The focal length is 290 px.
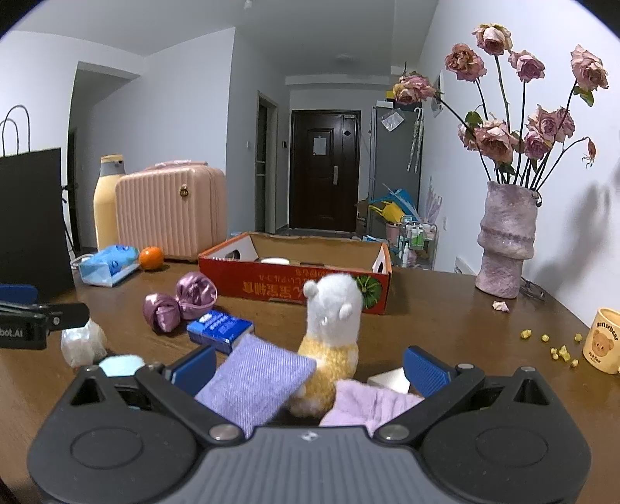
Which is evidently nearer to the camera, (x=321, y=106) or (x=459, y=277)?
(x=459, y=277)

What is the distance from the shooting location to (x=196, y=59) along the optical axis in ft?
7.62

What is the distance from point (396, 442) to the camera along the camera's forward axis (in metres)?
0.05

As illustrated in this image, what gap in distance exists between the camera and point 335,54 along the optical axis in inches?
119.35

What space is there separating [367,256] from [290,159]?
460.3 centimetres

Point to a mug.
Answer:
(607, 339)

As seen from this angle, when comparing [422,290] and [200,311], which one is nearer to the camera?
[200,311]

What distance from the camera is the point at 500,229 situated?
0.49 metres

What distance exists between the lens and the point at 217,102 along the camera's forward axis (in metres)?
2.48

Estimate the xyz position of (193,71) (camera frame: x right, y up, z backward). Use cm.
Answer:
(-129.7, 230.5, -238.4)

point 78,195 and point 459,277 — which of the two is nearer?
point 459,277

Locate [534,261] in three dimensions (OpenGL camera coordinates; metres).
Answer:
(0.663, 0.056, -0.664)

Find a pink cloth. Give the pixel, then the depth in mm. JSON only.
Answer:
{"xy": [368, 401], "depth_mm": 207}

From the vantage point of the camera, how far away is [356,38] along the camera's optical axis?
247.0cm

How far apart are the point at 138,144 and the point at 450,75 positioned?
3.37 metres

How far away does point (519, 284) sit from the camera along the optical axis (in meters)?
0.53

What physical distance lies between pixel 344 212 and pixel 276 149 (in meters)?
1.60

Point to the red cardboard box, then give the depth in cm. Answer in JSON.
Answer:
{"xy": [295, 277], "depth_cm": 45.8}

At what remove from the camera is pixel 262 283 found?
475 mm

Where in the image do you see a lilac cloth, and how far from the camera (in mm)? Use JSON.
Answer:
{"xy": [256, 378], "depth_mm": 215}

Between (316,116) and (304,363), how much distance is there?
5062 millimetres
